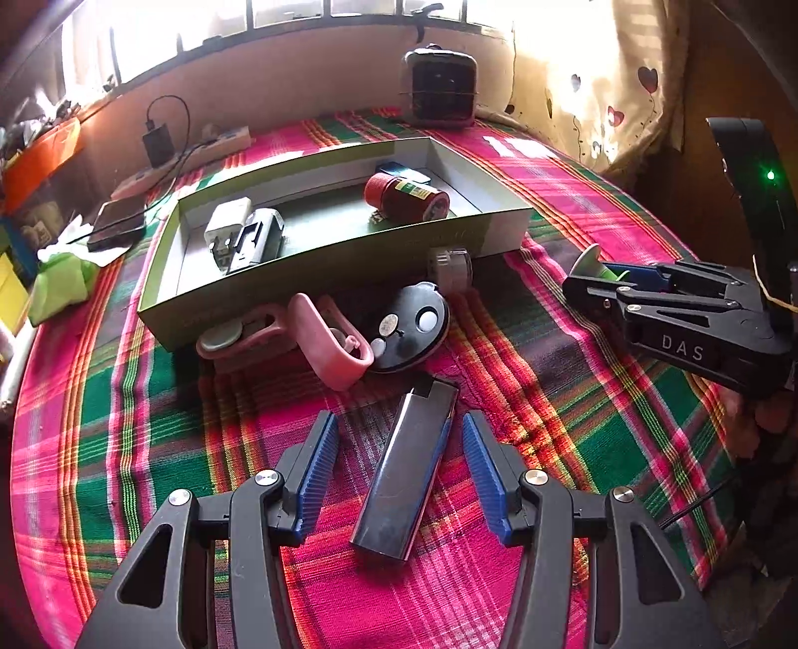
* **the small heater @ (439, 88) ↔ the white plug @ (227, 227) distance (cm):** 37
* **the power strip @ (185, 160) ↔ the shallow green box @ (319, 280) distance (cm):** 41
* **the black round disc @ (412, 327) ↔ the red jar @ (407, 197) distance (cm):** 10
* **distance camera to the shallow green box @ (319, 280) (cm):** 15
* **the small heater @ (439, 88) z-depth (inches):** 13
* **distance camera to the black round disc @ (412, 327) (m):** 0.13
